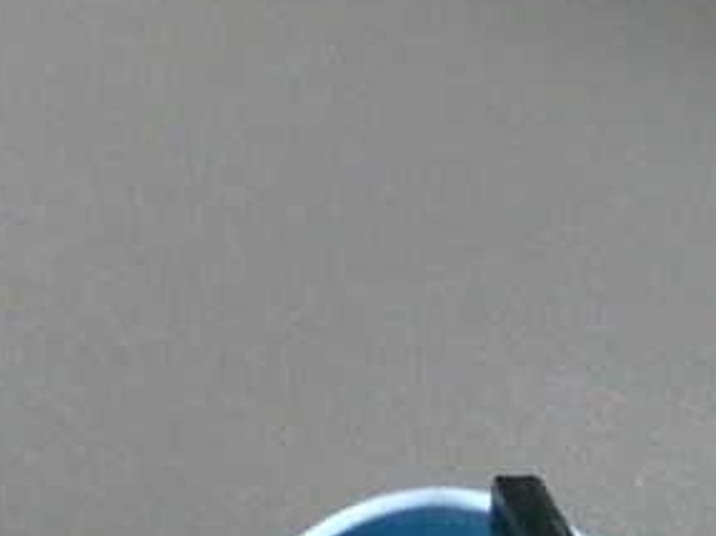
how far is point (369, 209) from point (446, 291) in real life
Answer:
3.3 cm.
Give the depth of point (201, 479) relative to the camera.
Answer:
25.2 cm.
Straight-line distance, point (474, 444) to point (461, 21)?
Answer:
13.6 cm.
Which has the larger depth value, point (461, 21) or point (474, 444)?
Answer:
Point (461, 21).
